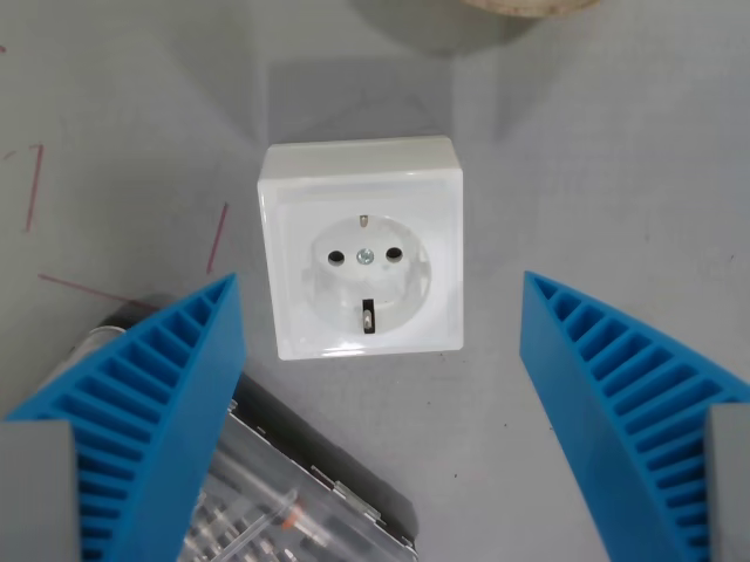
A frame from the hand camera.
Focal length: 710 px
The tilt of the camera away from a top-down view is 24°.
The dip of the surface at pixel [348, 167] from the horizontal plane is 89°.
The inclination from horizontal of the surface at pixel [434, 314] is 2°.
